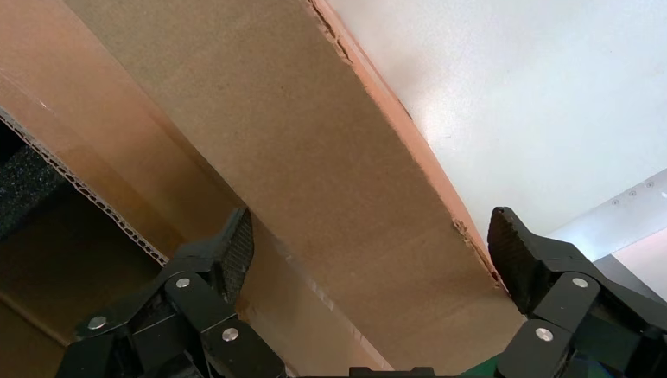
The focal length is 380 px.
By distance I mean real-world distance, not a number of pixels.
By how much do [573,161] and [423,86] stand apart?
0.572 ft

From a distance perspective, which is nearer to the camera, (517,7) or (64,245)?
(517,7)

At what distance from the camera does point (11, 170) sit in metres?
0.348

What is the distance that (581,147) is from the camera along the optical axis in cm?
36.5

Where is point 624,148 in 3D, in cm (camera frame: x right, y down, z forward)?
(28.7, -4.0, 36.4)

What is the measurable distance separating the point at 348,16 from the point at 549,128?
0.713 feet

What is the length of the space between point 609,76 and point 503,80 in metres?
0.097

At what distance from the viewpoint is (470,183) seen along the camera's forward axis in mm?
386

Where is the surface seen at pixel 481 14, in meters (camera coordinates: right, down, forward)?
(0.125, -0.147, 0.317)

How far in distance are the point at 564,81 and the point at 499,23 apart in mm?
84

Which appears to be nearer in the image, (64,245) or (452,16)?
(452,16)

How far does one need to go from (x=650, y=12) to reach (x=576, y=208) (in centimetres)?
18.9

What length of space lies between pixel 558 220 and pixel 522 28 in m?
0.207

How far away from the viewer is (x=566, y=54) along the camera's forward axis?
330mm

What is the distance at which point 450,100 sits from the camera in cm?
35.0

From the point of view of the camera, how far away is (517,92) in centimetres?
34.6

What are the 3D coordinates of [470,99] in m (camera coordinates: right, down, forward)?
(0.127, -0.083, 0.349)

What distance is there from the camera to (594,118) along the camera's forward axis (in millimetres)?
353

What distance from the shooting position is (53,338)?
39.3 cm

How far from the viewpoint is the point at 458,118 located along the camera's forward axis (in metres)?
0.357
